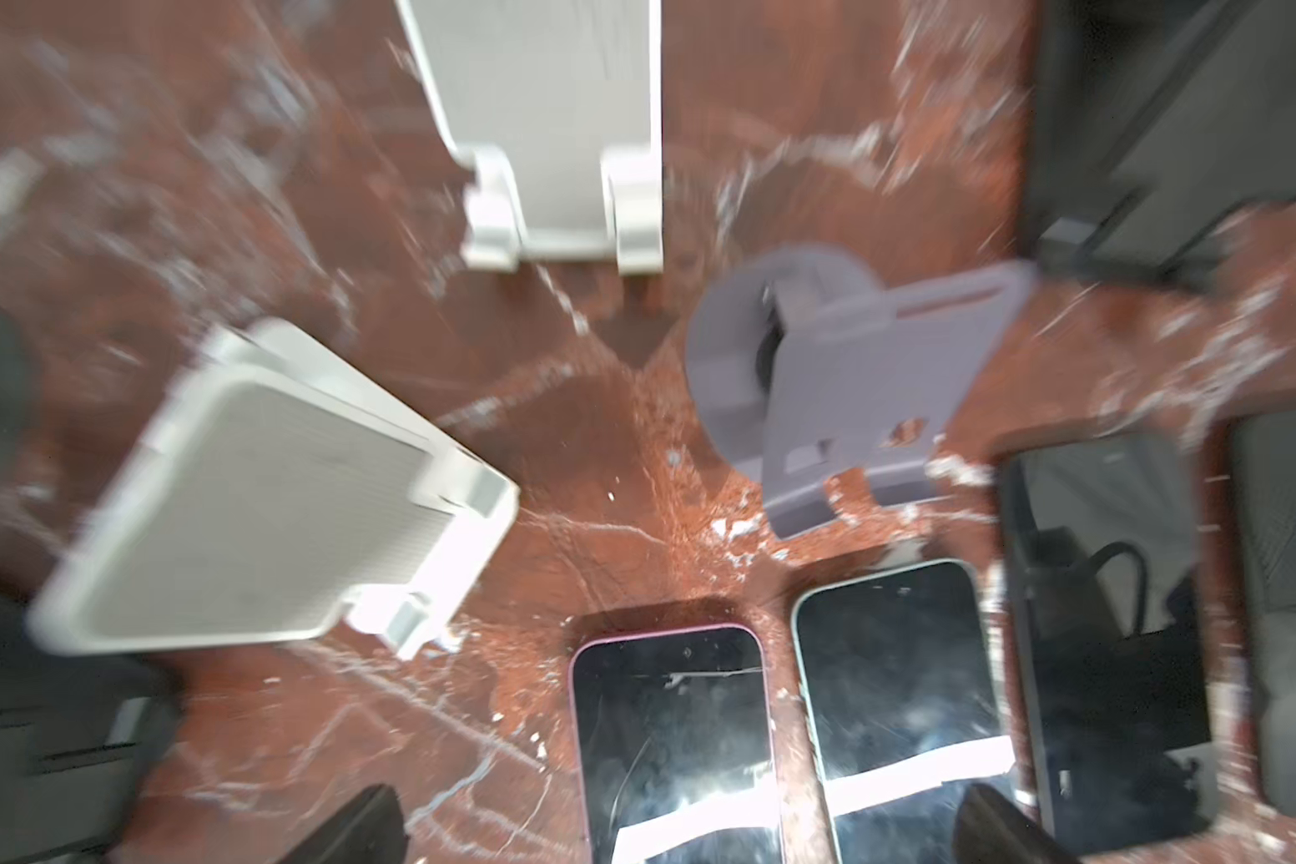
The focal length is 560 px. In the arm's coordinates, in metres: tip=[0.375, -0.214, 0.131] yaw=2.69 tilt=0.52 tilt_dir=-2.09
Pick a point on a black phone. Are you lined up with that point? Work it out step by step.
Black phone: pixel (668, 694)
Where the gripper would land: (663, 666)
Error right in the picture ≈ 0.002 m
Error up in the picture ≈ -0.010 m
Picture right, in the arm's axes = (cos(yaw), sin(yaw)) = (cos(2.69), sin(2.69)) = (-0.900, 0.436)
Picture up, in the arm's axes = (-sin(yaw), cos(yaw)) = (-0.436, -0.900)
Move = error right × picture right + error up × picture up = 0.002 × (-0.900, 0.436) + (-0.010) × (-0.436, -0.900) = (0.003, 0.010) m
Goal = tip + move = (0.375, -0.214) + (0.003, 0.010) = (0.378, -0.204) m
Length of the move = √(0.003² + 0.010²) = 0.010 m
Lined up (within 0.02 m)? 0.010 < 0.02, so yes
